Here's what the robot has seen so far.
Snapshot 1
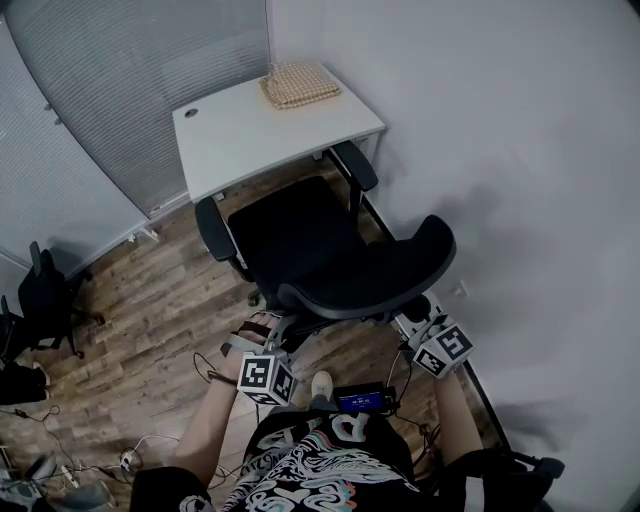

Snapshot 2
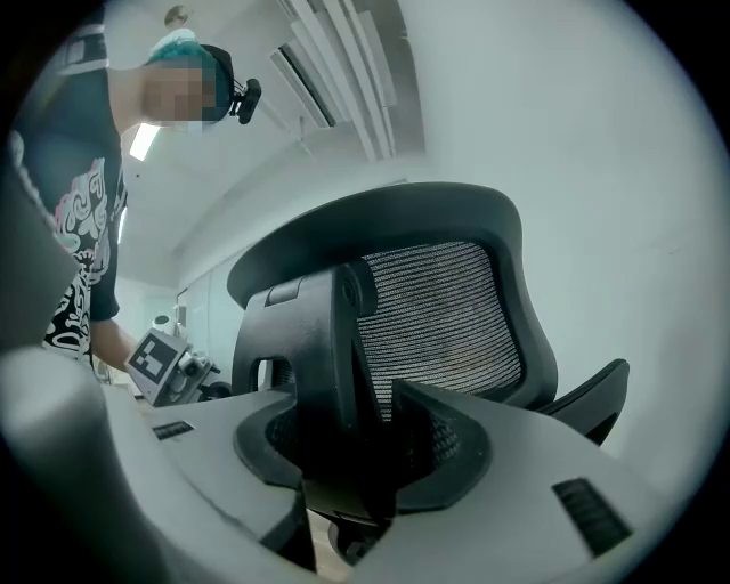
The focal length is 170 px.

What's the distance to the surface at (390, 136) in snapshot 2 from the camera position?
1.32 m.
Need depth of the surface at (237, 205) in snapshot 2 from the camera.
2.24 m.
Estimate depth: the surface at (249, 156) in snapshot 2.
1.71 m.
